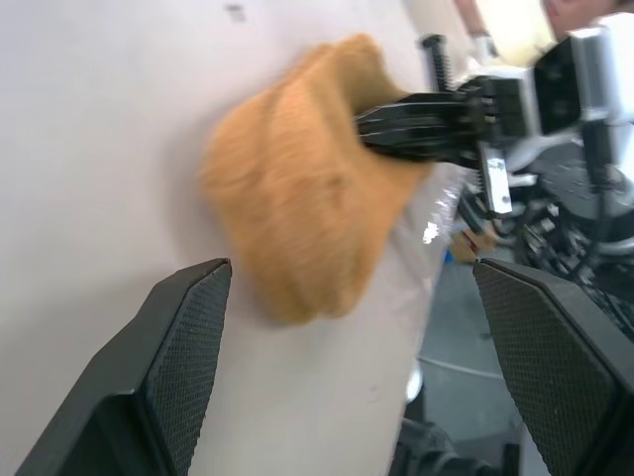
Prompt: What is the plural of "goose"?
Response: geese

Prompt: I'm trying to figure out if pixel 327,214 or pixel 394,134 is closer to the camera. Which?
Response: Pixel 327,214

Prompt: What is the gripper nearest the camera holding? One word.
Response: Nothing

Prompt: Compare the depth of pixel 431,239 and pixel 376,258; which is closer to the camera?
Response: Pixel 376,258

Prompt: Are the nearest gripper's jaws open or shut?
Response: The nearest gripper's jaws are open.

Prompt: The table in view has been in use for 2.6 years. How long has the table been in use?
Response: The table has been in use for 2.6 years.

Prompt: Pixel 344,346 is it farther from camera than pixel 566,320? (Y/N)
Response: Y

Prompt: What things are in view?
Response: orange-tan cloth, white table, robot grippers, cables

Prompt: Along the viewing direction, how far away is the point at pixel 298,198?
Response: 116 mm

